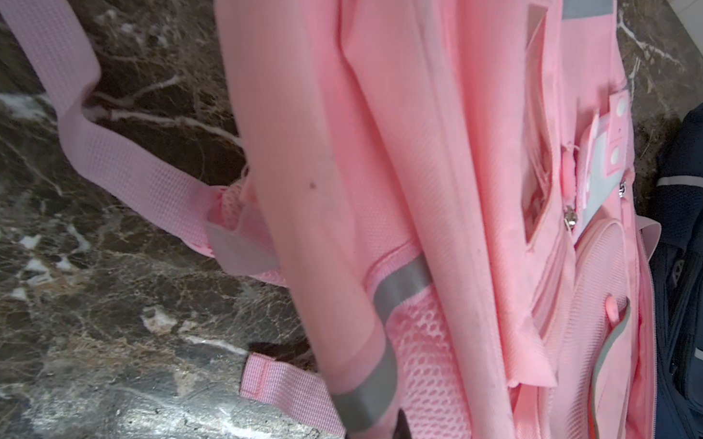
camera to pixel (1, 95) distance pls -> Around 6.3 in
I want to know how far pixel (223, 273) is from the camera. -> Around 7.6 in
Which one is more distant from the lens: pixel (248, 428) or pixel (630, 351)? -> Pixel (630, 351)
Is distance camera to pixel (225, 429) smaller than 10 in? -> Yep
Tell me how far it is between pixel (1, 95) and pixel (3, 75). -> Around 0.3 in
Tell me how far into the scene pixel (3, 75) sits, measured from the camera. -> Around 6.3 in
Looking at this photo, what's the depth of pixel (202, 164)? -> Around 7.5 in
